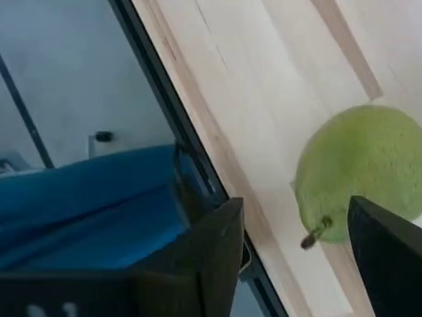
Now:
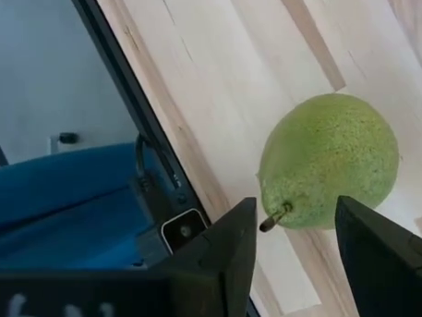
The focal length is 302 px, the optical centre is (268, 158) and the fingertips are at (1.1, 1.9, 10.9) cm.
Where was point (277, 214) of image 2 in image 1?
[318, 230]
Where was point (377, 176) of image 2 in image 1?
[416, 190]
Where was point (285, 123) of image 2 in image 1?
[322, 136]
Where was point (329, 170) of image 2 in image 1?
[368, 185]
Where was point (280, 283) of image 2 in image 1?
[312, 291]
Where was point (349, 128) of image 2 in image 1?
[388, 142]
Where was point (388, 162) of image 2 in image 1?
out of view
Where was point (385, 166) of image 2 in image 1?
out of view
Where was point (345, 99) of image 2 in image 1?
[384, 111]
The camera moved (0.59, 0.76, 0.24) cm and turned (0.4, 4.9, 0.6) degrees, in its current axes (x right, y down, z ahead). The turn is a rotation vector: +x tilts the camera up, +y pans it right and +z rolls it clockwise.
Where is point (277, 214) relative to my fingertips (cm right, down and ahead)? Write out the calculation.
In image 1: (318, 230)
Lens distortion: small
Corrected for the turn = (318, 230) rotated by (-0.4, -4.9, -0.6) degrees = (293, 231)
Disparity in y = 231 - 214 = 17 px
Pixels from centre = 231 - 158 = 73 px
Depth = (focal length · move down - pixels from centre · move ahead) / disparity = (302 · 0.76 - 73 · 0.24) / 17 = (229.52 - 17.52) / 17 = 212 / 17 = 12.5 cm
Right of the camera = (x - centre x) · depth / focal length = (277 - 268) · 12.5 / 302 = 0.4 cm
Down from the camera = (y - centre y) · depth / focal length = (214 - 158) · 12.5 / 302 = 2.3 cm
Offset = (right, down, depth) - fingertips = (0.4, 2.3, 12.5) - (1.1, 1.9, 10.9) = (-0.7, 0.4, 1.6) cm
Is that point where the fingertips would close? maybe
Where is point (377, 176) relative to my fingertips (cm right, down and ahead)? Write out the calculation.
In image 1: (416, 190)
Lens distortion: small
Corrected for the turn = (416, 190) rotated by (-0.4, -4.9, -0.6) degrees = (386, 190)
Disparity in y = 190 - 176 = 14 px
Pixels from centre = 190 - 158 = 32 px
Depth = (focal length · move down - pixels from centre · move ahead) / disparity = (302 · 0.76 - 32 · 0.24) / 14 = (229.52 - 7.68) / 14 = 221.84 / 14 = 15.8 cm
Right of the camera = (x - centre x) · depth / focal length = (377 - 268) · 15.8 / 302 = 5.7 cm
Down from the camera = (y - centre y) · depth / focal length = (176 - 158) · 15.8 / 302 = 0.9 cm
Offset = (right, down, depth) - fingertips = (5.7, 0.9, 15.8) - (1.1, 1.9, 10.9) = (4.6, -1.0, 4.9) cm
Is that point where the fingertips would close? no
